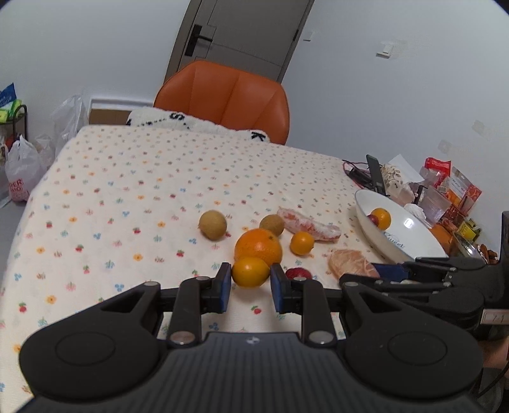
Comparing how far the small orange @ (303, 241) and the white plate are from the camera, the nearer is the small orange.
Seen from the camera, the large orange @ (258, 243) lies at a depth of 191 mm.
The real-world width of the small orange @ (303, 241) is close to 25 mm.
